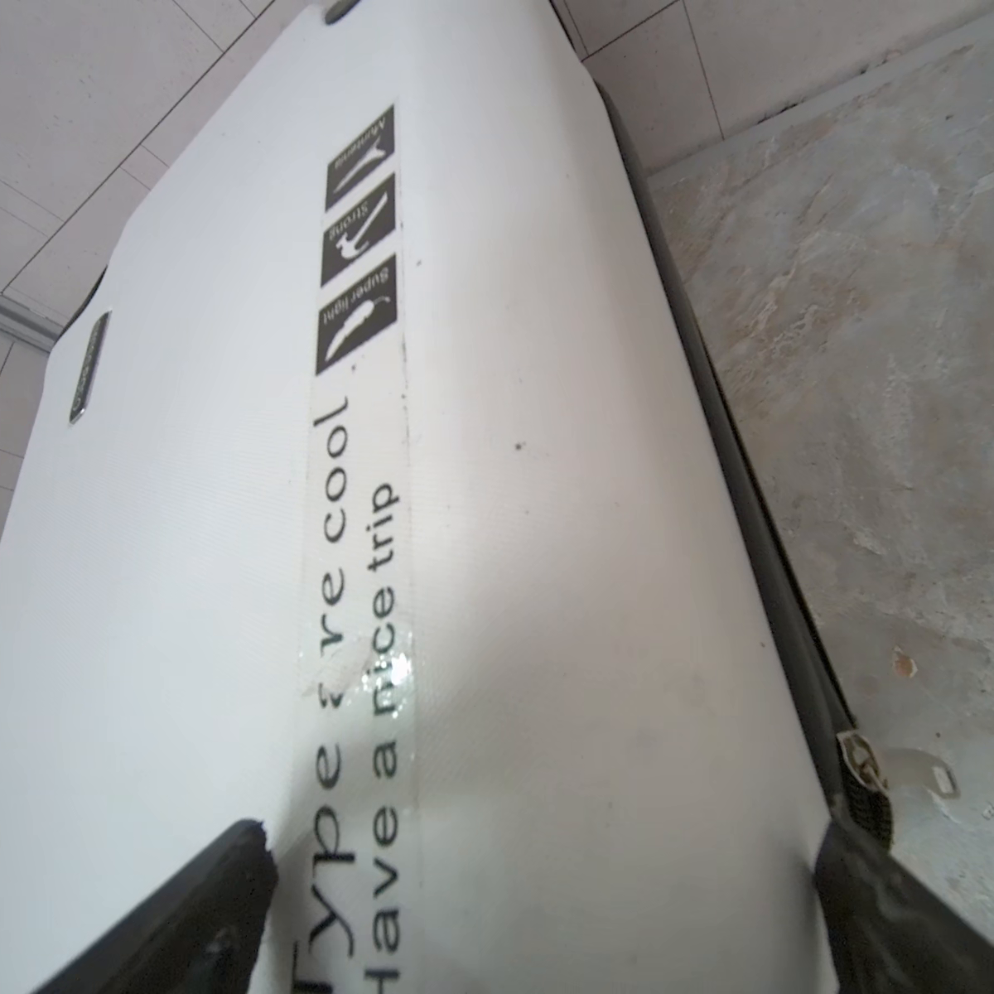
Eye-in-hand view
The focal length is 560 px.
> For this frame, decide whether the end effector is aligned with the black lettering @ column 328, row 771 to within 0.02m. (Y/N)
N
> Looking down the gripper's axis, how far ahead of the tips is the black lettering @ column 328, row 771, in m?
0.008m
